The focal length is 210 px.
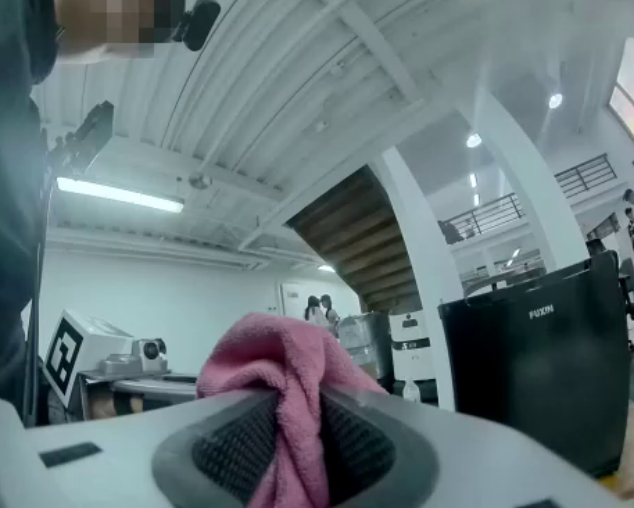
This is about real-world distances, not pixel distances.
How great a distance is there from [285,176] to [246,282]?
2.134m

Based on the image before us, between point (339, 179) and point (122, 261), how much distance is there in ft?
10.102

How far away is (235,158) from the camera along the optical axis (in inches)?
77.40

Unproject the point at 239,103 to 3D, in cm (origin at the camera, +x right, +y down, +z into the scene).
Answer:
(-58.6, -123.2, 145.7)

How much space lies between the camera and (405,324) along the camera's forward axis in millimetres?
2178

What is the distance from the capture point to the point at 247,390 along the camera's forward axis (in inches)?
3.17

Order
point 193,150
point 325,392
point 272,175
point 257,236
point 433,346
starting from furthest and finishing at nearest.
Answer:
point 257,236 > point 272,175 > point 193,150 > point 433,346 > point 325,392

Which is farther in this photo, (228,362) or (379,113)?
(379,113)

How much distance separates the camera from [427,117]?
1586 millimetres

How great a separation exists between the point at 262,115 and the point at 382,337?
2907 mm

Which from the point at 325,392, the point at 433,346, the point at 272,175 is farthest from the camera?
the point at 272,175

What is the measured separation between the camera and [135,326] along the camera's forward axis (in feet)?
6.731

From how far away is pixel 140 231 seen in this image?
2.451 m

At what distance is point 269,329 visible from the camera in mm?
99

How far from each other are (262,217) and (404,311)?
7.242 feet

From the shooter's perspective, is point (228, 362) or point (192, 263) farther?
point (192, 263)

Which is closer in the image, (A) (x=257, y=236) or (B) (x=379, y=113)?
(B) (x=379, y=113)

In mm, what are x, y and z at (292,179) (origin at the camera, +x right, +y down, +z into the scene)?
(-286, -892, 2457)

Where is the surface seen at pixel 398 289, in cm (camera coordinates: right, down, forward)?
(138.6, 57.1, 340.9)

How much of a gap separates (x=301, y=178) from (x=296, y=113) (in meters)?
0.747

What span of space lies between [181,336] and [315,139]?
119.62 inches

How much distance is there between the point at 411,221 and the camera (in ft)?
5.572

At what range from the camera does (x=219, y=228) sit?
2.935m
